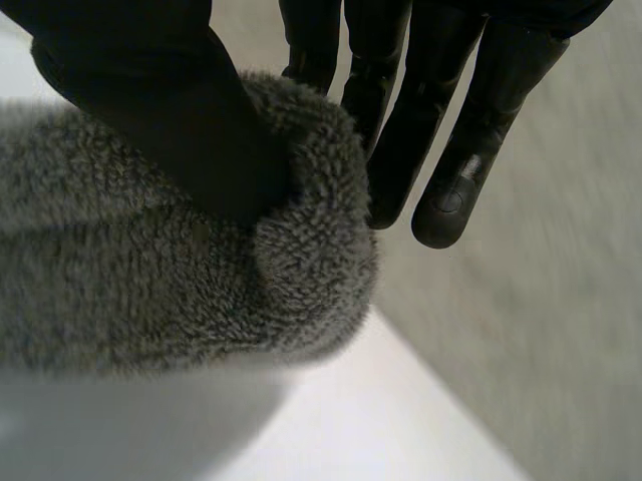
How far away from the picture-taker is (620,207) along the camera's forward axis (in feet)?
1.684

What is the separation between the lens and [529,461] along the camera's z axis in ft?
1.887

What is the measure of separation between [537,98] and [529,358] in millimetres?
367

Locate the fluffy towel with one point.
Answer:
(151, 282)

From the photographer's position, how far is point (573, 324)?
0.543 metres

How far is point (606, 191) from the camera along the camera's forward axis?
1.697 feet

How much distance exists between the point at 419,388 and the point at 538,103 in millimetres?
425

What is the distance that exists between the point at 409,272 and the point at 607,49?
0.392 m

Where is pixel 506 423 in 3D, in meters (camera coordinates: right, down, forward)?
(0.281, 0.277, 0.583)

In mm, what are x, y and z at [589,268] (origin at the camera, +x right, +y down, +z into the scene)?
(369, 42, 531)

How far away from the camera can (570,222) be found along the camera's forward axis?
0.535 m

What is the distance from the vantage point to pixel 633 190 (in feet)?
1.662

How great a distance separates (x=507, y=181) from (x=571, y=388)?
304 millimetres

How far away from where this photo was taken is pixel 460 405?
601mm

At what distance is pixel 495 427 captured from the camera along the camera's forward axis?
1.929ft
